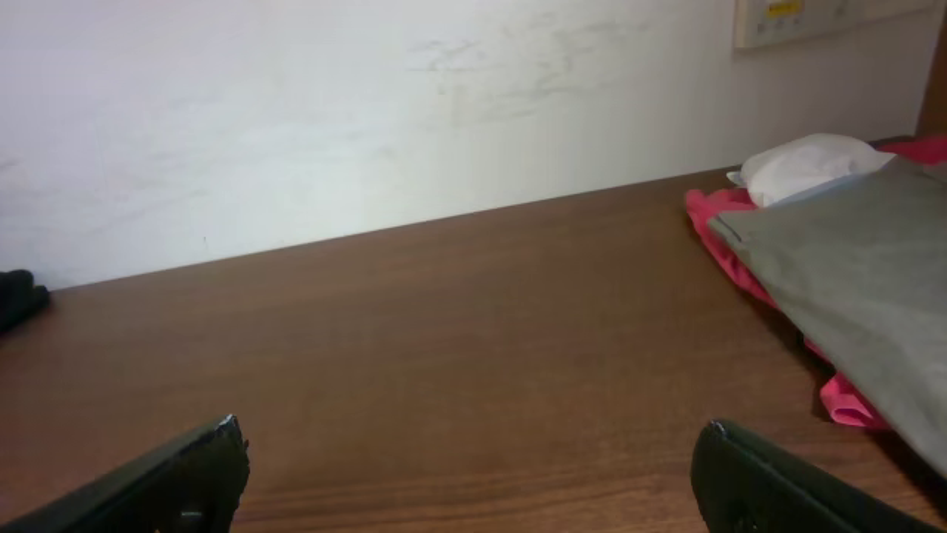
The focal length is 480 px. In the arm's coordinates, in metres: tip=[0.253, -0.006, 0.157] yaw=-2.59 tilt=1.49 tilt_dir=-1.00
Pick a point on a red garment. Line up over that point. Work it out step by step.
Red garment: pixel (850, 409)
Going straight down, the gripper lands: below the image
Offset right in the image ≈ 0.189 m
Offset up in the image ≈ 0.131 m
Image right, in the arm's axes = (cos(yaw), sin(yaw)) = (cos(-2.59), sin(-2.59)) = (-0.852, -0.524)
Image up, in the arm's axes = (-sin(yaw), cos(yaw)) = (0.524, -0.852)
Move = offset right × image right + offset up × image up = 0.189 × (-0.852, -0.524) + 0.131 × (0.524, -0.852) = (-0.092, -0.211) m
New position = tip + move = (0.253, -0.006) + (-0.092, -0.211) = (0.161, -0.217) m
Distance to move = √((-0.092)² + (-0.211)²) = 0.230 m
Lined up before the move (within 0.02 m)? 0.230 ≥ 0.02, so no
